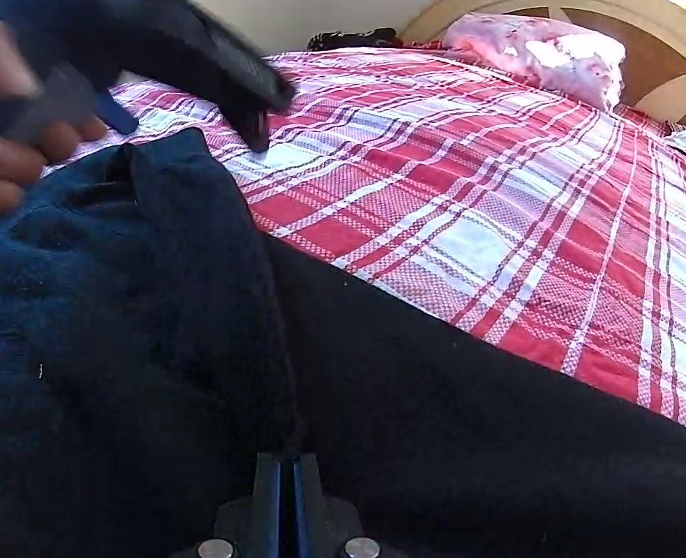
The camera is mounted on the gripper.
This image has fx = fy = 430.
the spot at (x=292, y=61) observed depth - 28.9 inches
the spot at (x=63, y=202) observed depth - 8.9 inches
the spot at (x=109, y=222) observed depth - 8.4 inches
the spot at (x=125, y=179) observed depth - 9.9 inches
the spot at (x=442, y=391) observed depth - 5.9 inches
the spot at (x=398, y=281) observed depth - 8.3 inches
